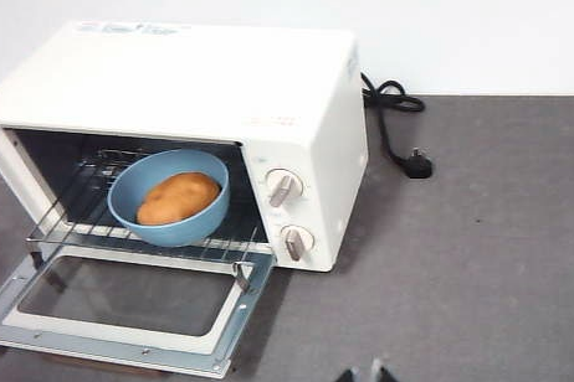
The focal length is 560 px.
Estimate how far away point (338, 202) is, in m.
0.622
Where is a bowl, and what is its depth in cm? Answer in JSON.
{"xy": [145, 173], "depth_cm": 59.0}
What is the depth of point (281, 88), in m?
0.546
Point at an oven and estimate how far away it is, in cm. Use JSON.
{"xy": [113, 94], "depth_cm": 55.5}
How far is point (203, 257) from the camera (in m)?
0.632
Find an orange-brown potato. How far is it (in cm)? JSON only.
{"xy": [184, 194], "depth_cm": 55.4}
